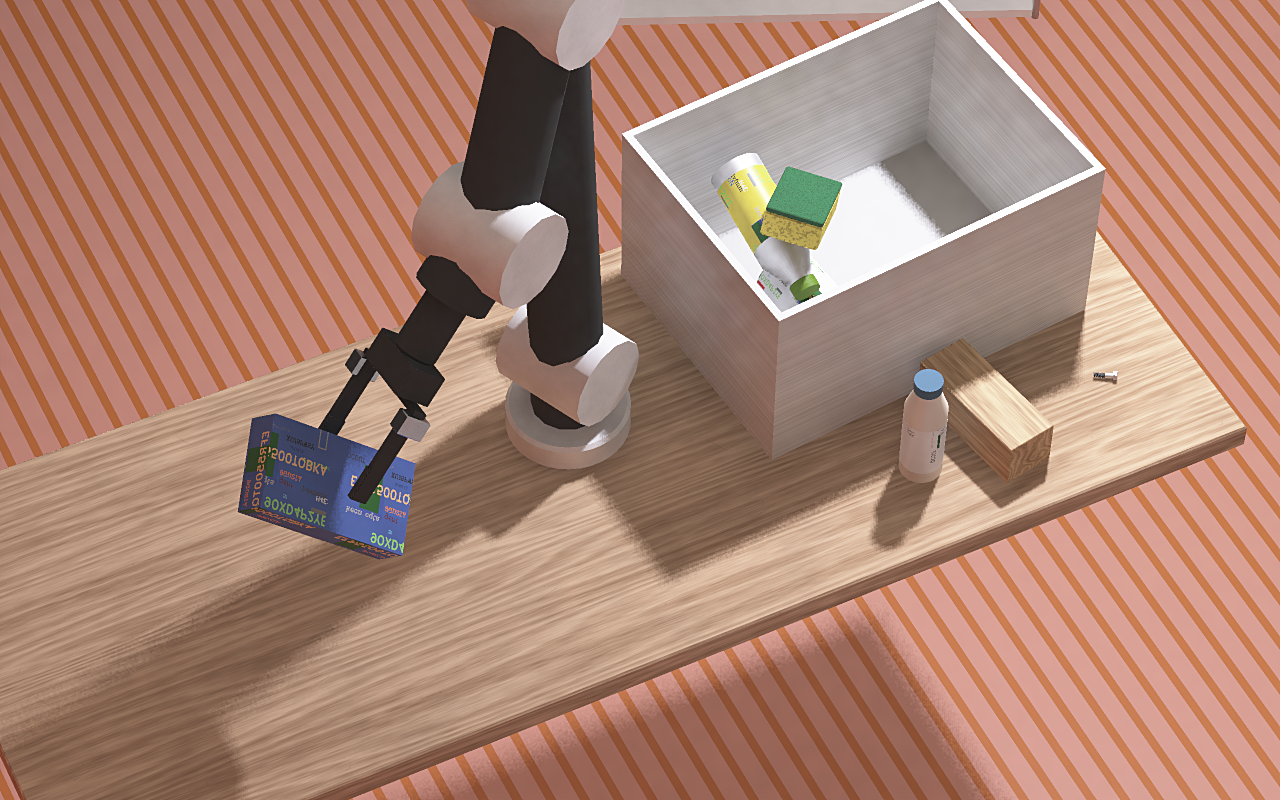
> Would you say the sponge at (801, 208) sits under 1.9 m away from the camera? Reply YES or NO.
NO.
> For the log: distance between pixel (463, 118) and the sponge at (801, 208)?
1.6 m.
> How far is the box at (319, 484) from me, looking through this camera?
3.7 m.
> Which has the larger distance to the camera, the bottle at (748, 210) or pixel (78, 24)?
Pixel (78, 24).
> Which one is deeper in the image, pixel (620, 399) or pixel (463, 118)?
Pixel (463, 118).
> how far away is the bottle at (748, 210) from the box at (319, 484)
0.6 m.
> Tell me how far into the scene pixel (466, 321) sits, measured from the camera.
4.2 m.
